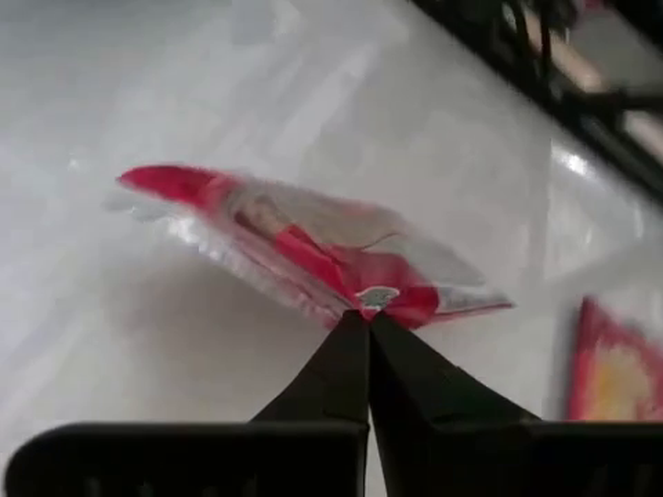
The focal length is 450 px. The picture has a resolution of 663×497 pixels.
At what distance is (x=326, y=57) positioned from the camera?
1.054ft

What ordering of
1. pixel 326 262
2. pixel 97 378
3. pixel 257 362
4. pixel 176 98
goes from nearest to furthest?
pixel 326 262 < pixel 97 378 < pixel 257 362 < pixel 176 98

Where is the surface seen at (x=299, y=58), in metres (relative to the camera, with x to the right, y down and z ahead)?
(-0.022, -0.130, 0.307)

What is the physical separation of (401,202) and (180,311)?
0.160 m

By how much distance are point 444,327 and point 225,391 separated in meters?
0.136

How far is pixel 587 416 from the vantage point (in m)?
0.275

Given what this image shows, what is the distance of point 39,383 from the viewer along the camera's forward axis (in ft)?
0.540

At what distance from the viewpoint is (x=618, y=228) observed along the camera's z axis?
0.417 m

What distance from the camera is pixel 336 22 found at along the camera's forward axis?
34.3 centimetres

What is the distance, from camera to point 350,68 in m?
0.329

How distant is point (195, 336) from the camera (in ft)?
0.653

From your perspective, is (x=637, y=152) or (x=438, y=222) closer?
(x=438, y=222)

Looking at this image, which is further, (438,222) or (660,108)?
(660,108)

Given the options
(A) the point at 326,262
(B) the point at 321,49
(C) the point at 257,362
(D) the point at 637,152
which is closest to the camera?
(A) the point at 326,262

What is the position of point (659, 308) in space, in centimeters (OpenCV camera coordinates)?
(28.8, 5.3, 39.3)

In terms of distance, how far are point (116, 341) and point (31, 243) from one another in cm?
5.4

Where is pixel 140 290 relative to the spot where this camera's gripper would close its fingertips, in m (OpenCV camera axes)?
(-0.093, -0.001, 0.086)

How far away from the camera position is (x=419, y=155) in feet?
1.065

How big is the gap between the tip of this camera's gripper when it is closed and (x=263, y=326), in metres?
0.116

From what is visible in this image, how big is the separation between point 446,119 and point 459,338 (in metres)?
0.182

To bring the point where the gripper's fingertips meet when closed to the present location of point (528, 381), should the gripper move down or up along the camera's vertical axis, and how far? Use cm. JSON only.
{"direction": "down", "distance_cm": 6.4}

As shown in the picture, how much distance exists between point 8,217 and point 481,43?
405mm

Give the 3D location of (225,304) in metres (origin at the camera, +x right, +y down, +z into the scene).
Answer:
(-0.050, 0.027, 0.211)

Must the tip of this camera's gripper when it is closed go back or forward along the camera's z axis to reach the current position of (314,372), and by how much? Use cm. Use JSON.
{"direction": "back", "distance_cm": 3.9}

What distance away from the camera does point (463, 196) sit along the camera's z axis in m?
0.328

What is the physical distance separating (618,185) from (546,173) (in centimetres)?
11.5

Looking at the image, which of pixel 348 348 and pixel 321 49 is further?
pixel 321 49
